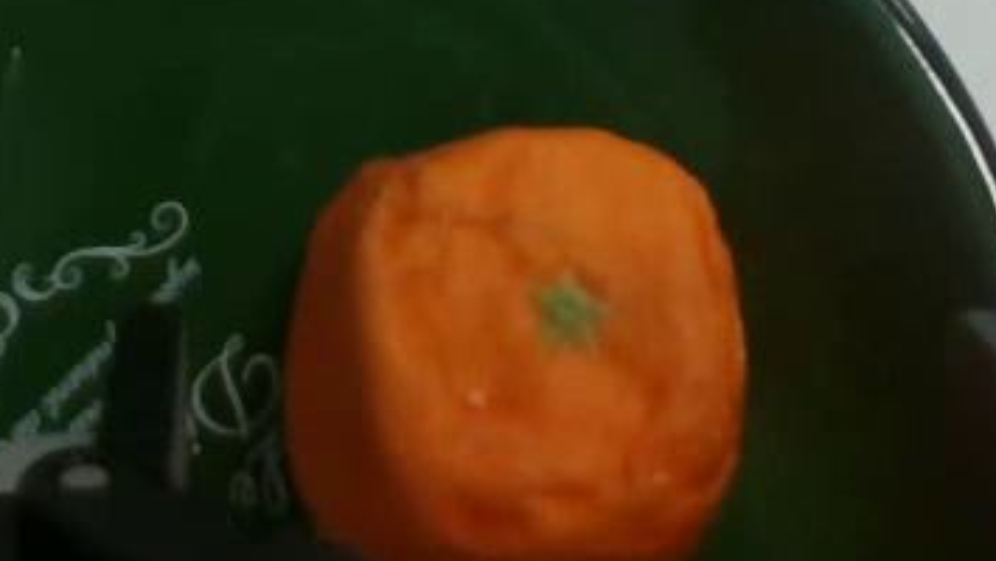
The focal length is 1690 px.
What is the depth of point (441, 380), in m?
0.193
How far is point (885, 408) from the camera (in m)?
0.227
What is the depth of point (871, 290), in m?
0.230
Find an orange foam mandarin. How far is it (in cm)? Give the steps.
Location: (520, 366)
Edges: (288, 403), (745, 346)
Size in pixels = sqrt((745 - 288)^2 + (403 - 346)^2) = 461 px
Physical size ≈ 5.8 cm
Depth = focal length * physical size / size in pixels = 1690 * 5.8 / 461 = 21.3 cm
